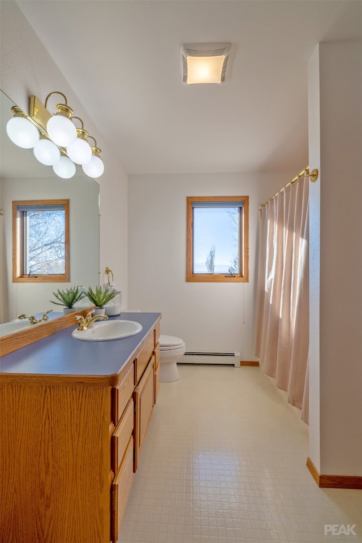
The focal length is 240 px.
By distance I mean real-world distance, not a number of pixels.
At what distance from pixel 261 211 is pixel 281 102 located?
4.14 ft

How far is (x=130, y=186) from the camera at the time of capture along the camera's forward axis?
2975 mm

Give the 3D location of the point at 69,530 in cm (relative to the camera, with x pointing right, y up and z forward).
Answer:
(-38, -88, 82)

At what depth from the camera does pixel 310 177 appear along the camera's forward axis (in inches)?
54.7

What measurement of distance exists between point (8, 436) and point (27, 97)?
145 cm

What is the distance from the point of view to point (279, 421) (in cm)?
183

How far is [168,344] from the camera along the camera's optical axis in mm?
2320

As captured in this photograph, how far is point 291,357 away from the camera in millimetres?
1868

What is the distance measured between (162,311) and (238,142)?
1980 mm

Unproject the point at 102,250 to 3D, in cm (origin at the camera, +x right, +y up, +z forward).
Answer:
(-68, 18, 210)

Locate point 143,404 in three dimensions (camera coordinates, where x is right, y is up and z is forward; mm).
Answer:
(-209, -752, 1367)

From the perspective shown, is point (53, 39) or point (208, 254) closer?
point (53, 39)

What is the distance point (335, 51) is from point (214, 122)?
0.85 metres

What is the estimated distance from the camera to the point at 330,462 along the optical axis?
128 centimetres

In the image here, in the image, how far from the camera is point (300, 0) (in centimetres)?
108

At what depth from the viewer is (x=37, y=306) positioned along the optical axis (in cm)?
126

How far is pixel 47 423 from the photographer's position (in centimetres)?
82

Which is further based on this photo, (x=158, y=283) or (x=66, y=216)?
(x=158, y=283)

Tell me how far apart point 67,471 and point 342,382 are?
4.36ft

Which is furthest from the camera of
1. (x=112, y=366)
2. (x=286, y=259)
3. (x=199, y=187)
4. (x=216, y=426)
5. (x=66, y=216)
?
(x=199, y=187)

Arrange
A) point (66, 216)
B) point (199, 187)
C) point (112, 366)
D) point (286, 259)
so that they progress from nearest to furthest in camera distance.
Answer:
point (112, 366), point (66, 216), point (286, 259), point (199, 187)

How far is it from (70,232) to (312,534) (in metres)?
1.93

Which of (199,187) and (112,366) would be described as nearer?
(112,366)
